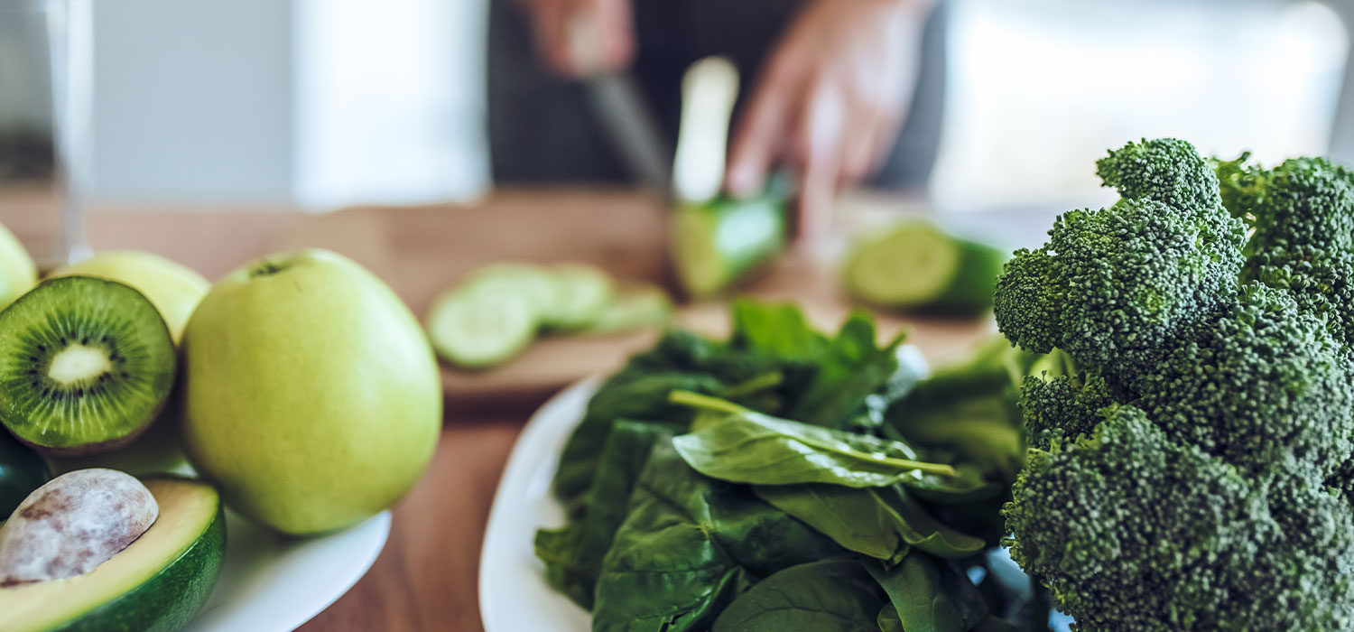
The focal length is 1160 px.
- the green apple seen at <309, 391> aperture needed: 2.8 inches.
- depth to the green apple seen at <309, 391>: 11.5 inches.
